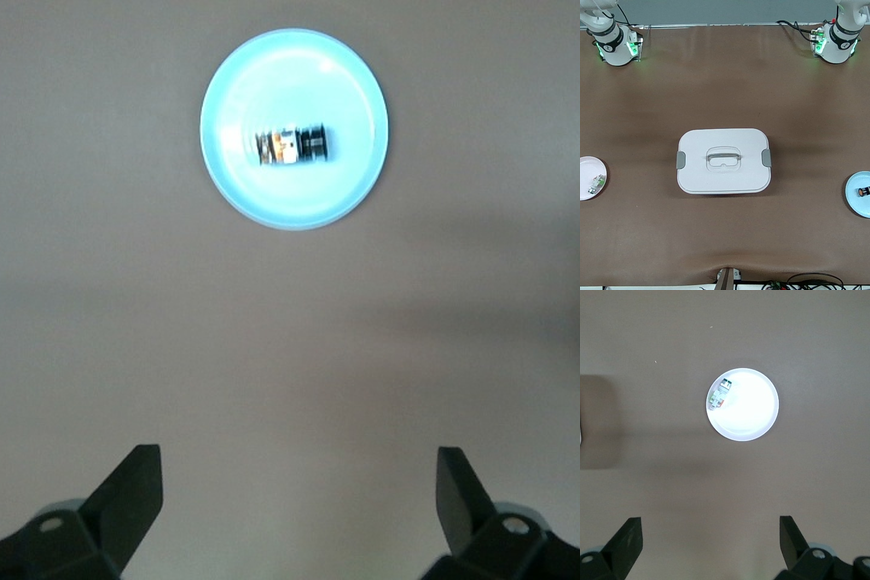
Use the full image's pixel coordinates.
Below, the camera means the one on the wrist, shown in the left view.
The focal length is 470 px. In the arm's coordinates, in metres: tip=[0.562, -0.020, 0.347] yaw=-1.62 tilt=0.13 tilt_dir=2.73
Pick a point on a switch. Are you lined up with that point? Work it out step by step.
Switch: at (287, 145)
Where the gripper would land: (334, 285)
Gap right in the picture ≈ -0.040 m
Gap up in the picture ≈ 0.142 m
Picture right, in the arm's axes = (cos(yaw), sin(yaw)) = (cos(-1.62), sin(-1.62)) = (-0.049, -0.999)
Picture up, in the arm's axes = (-sin(yaw), cos(yaw)) = (0.999, -0.049)
Move = gap right * picture right + gap up * picture up = -0.040 * (-0.049, -0.999) + 0.142 * (0.999, -0.049) = (0.144, 0.033) m
New position = tip + move = (0.562, -0.020) + (0.144, 0.033) = (0.706, 0.013) m
Distance to move = sqrt(0.144^2 + 0.033^2) = 0.148 m
Lined up (within 0.02 m)? 0.148 >= 0.02, so no
